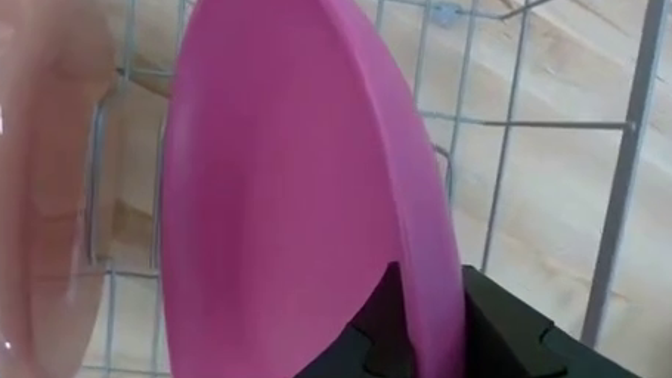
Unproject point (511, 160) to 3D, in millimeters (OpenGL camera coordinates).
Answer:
(114, 19, -299)

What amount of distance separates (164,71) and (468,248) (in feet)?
0.708

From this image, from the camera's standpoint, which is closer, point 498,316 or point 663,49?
point 498,316

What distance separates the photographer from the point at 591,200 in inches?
11.82

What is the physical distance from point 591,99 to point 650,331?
0.170 m

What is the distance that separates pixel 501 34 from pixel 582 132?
0.270 feet

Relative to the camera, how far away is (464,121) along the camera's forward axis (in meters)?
0.297

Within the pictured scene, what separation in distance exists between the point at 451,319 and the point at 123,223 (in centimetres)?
27.4

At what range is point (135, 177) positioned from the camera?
305 millimetres

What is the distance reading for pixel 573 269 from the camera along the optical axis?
30.6 centimetres

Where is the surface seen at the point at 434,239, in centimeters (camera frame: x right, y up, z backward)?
(1.7, -0.8, -7.8)

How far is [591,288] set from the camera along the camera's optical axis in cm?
30.5

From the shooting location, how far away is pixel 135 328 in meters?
0.315

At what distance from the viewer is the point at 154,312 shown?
314 millimetres

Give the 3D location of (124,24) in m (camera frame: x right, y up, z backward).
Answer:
(-0.120, 0.095, -0.295)

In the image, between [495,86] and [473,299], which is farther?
[495,86]

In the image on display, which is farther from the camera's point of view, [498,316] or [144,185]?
[144,185]

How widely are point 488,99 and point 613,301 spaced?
0.546 feet

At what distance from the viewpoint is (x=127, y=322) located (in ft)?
1.034

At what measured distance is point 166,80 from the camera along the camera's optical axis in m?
0.298

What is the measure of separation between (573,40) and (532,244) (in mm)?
133
